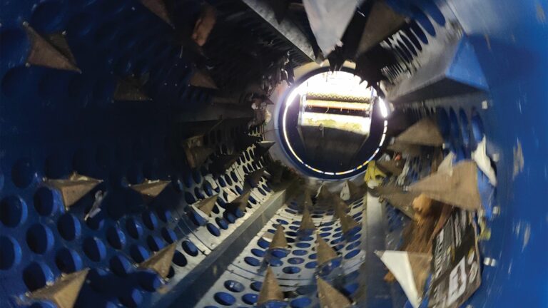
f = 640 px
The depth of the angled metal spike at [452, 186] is 95.0 inches.
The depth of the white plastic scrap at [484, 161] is 89.3 inches.
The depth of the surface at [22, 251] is 99.5 inches.
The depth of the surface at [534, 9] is 70.9 inches.
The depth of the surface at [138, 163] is 138.3 inches.
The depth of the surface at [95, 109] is 120.3 inches.
